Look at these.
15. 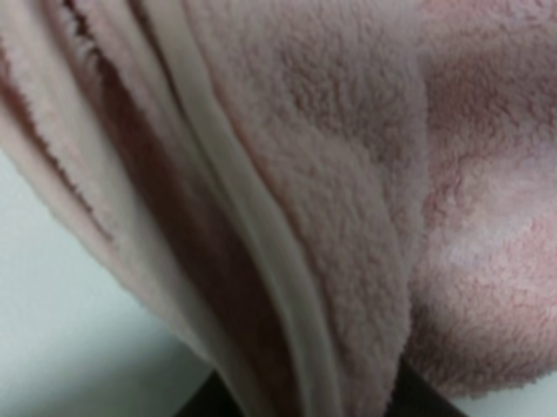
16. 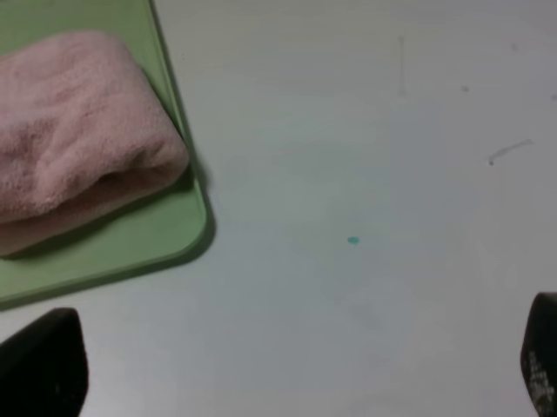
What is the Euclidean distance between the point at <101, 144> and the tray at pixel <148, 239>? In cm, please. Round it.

7 cm

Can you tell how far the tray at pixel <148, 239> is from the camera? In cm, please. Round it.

38 cm

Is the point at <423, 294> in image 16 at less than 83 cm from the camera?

yes

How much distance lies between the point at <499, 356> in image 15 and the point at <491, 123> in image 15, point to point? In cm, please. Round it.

6 cm

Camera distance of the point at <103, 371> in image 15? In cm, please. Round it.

11 cm

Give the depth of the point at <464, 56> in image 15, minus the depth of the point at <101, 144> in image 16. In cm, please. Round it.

-23 cm

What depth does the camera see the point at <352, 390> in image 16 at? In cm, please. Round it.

32 cm

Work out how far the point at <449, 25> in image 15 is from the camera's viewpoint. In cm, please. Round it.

12 cm

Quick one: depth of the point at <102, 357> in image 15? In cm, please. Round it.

11 cm

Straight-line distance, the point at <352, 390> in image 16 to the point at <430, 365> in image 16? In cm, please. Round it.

5 cm

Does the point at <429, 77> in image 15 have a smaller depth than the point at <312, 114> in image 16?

yes

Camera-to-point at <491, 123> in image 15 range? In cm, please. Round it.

12 cm

